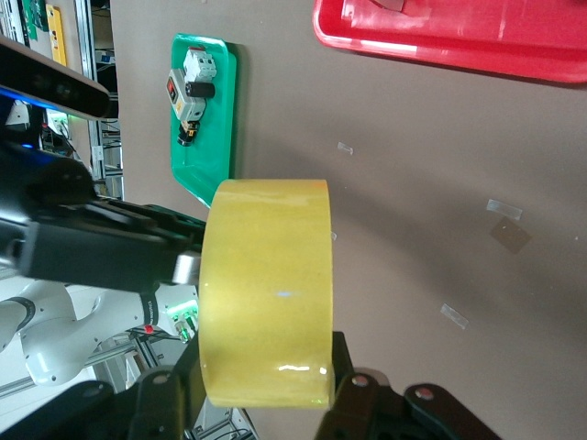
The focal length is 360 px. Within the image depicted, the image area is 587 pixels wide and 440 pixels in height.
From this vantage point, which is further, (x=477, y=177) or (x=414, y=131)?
(x=414, y=131)

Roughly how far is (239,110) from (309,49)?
21.2 centimetres

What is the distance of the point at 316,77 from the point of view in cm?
49.6

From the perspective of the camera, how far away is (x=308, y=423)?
65.5 cm

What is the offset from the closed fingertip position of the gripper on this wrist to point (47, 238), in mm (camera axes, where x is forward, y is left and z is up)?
(4, 108, 51)

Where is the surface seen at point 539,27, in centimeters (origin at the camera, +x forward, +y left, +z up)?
(28.2, -19.6, 15.6)

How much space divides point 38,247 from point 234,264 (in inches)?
4.24

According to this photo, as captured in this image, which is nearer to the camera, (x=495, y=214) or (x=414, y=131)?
(x=495, y=214)

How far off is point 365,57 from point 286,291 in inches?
15.15

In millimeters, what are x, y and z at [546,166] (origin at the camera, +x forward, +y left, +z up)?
(300, -214, 47)

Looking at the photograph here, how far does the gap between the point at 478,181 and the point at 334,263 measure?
24.3cm

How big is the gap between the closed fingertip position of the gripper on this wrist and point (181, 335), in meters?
0.912

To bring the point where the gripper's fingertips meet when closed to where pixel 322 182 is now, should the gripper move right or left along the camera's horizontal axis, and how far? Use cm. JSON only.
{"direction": "right", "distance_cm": 2.2}

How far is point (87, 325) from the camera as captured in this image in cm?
80.6

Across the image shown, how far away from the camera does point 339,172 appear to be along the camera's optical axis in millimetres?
491

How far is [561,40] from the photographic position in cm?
27.3

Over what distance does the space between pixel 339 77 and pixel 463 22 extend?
0.549ft

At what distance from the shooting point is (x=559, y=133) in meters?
0.289

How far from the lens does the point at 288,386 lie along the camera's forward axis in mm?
128

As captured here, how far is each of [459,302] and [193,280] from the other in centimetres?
30.8

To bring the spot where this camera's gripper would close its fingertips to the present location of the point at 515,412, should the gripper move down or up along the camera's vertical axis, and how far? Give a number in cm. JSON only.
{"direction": "down", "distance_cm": 13.4}

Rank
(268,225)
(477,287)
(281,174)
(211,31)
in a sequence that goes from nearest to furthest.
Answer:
(268,225), (477,287), (281,174), (211,31)

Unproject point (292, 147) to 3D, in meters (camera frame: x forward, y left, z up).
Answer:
(0.564, 0.006, 0.118)

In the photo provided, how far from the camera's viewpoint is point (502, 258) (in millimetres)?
341

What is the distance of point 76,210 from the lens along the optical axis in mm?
189

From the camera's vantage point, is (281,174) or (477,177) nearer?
(477,177)

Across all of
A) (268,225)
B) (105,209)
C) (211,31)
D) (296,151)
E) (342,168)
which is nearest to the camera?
(268,225)
